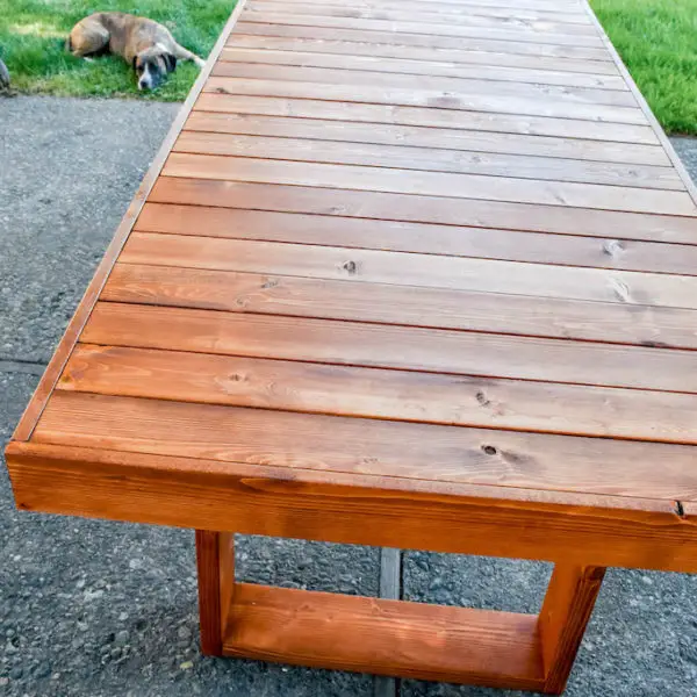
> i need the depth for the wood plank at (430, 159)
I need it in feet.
7.8
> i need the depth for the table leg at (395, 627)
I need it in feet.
7.2
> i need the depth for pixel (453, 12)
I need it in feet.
10.1
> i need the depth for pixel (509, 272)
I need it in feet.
6.9
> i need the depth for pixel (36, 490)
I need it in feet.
6.0
